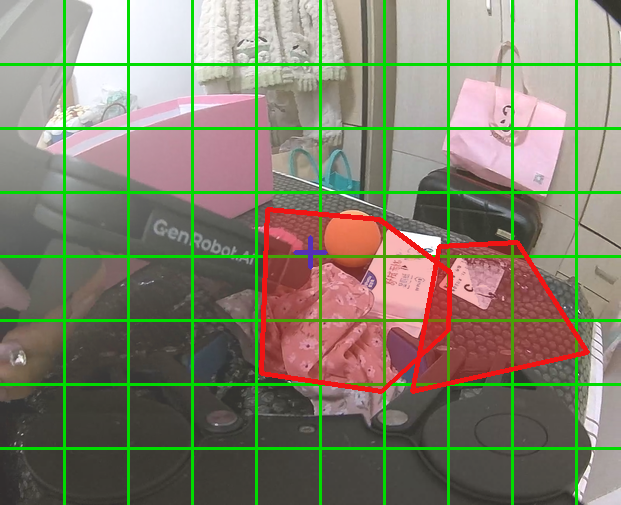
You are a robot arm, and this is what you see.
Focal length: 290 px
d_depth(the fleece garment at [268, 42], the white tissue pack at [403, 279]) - 582 millimeters
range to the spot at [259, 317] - 142 millimeters
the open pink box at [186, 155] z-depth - 201 millimeters
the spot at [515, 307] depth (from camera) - 163 millimeters
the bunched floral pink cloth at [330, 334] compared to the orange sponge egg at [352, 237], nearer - The bunched floral pink cloth
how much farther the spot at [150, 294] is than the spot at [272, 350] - 58 millimeters
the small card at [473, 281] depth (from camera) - 182 millimeters
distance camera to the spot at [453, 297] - 174 millimeters
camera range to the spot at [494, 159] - 585 millimeters
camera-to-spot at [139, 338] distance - 160 millimeters
